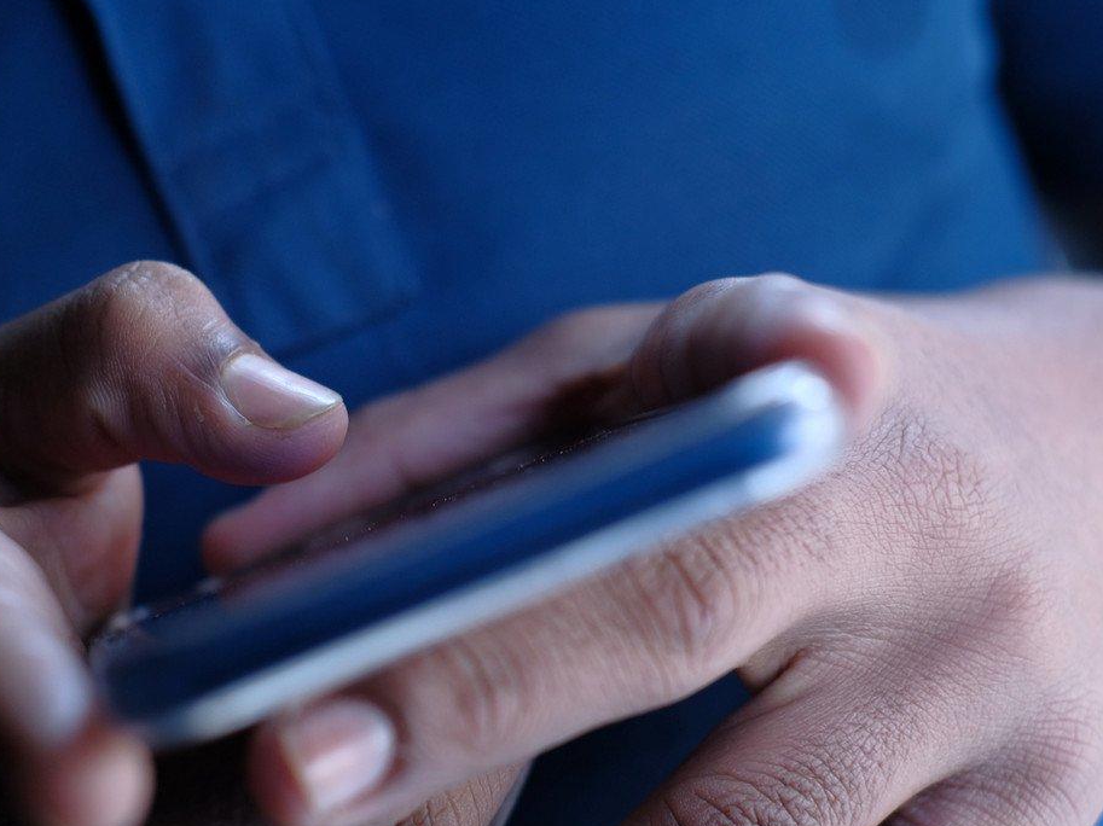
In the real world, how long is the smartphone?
Looks like 130mm.

